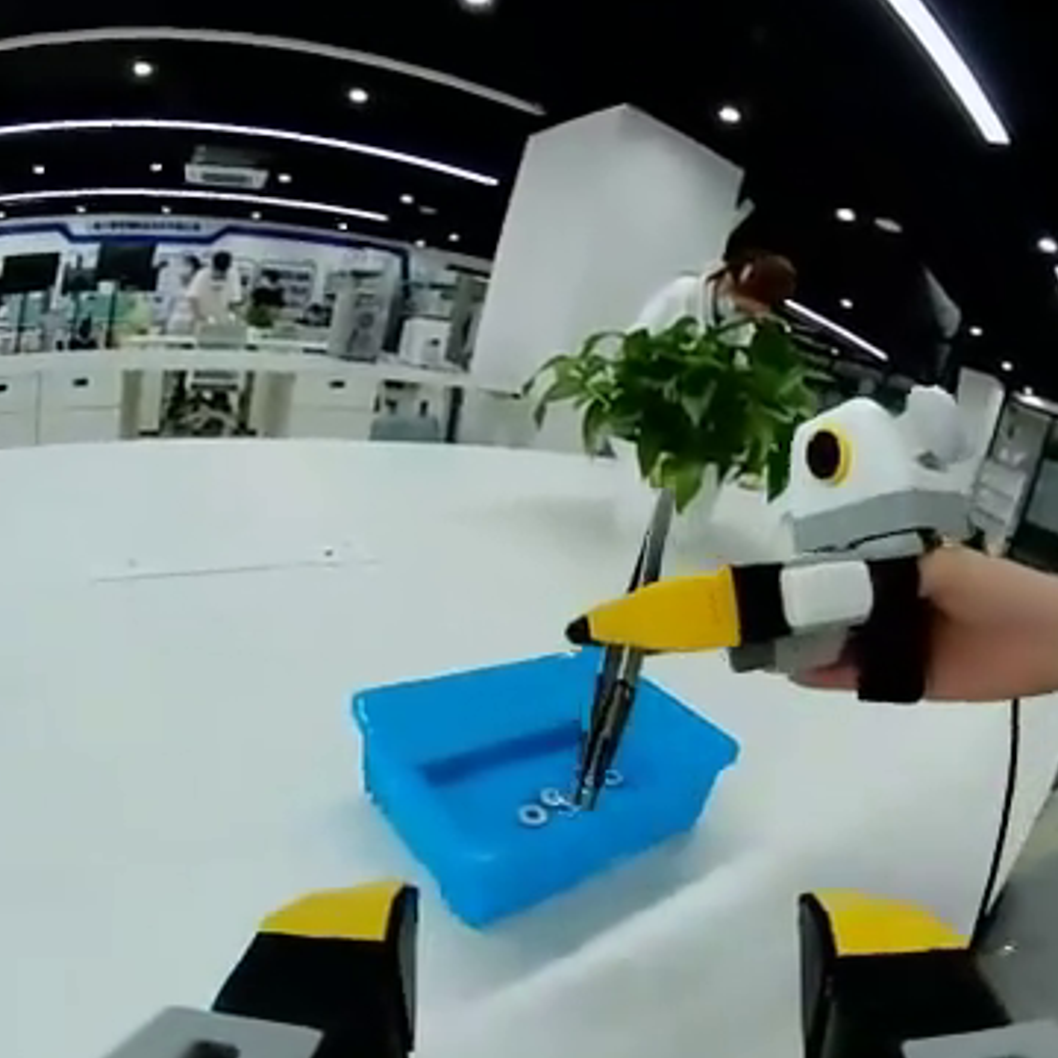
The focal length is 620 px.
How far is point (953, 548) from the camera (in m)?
0.234
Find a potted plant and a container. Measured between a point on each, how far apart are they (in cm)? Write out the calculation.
Potted plant: pixel (703, 401), depth ≈ 68.5 cm
Container: pixel (468, 747), depth ≈ 33.3 cm
Difference across the image ≈ 35.7 cm
Depth difference = 68.5 − 33.3 = 35.2 cm
Straight-line distance = √(difference across the image² + depth difference²) = √(35.7² + 35.2²) = 50.1 cm
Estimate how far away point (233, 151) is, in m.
3.468
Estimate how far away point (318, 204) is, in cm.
432.4
